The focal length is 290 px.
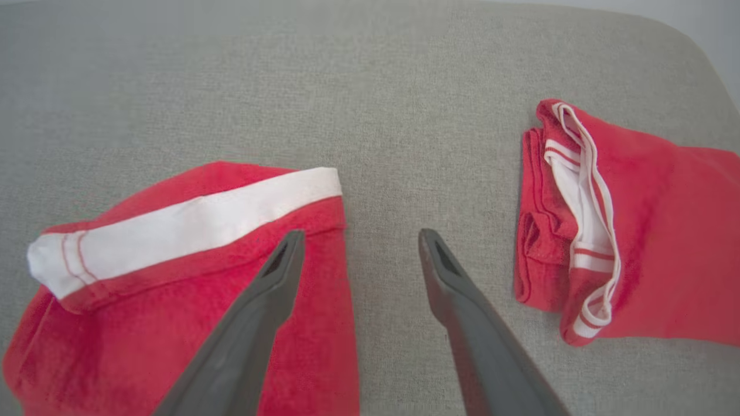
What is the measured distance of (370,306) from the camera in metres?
0.187

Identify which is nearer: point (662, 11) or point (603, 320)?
point (603, 320)

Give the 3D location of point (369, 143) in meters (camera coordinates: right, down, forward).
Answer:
(0.000, -0.051, 0.226)

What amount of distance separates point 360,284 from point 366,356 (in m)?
0.045

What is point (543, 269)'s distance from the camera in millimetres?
186

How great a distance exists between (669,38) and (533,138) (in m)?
0.277

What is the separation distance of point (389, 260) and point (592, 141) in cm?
15.7

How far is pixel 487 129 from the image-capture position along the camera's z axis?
0.234 m

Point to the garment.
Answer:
[142, 302]

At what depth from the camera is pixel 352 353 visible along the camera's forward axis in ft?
0.563

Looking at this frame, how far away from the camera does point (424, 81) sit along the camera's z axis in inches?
9.94

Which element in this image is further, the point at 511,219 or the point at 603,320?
the point at 511,219

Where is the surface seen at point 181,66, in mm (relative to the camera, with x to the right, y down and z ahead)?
(-175, -131, 260)

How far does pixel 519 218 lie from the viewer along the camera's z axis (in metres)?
0.200

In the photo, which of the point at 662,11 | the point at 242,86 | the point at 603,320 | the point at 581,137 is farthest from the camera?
the point at 662,11

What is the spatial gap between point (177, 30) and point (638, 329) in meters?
0.457

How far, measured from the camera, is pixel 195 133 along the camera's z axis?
9.02 inches

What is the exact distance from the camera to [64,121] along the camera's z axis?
23.8 centimetres
